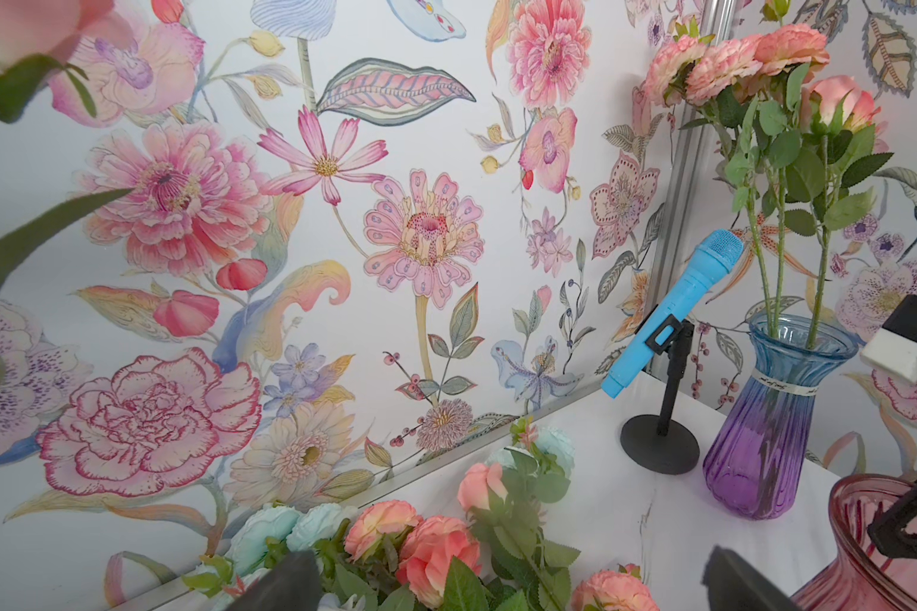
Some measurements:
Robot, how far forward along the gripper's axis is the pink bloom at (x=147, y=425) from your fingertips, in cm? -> 22.6 centimetres
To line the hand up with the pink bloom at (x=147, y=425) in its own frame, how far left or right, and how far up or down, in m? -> 0.325 metres left; 0.130 metres down
